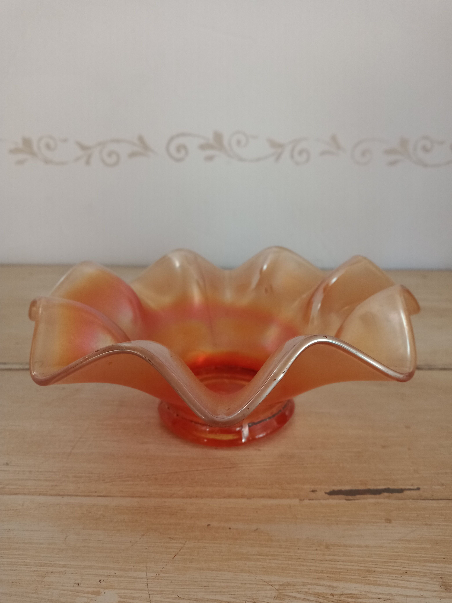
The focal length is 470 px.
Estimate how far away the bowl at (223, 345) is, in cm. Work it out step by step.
Endpoints: (29, 355), (415, 345)
True span ~ 22.4 cm
Span in pixels = sqrt((415 - 29)**2 + (355 - 345)**2) = 386 px
Depth = focal length * true span / span in pixels = 470 * 22.4 / 386 = 27.3 cm
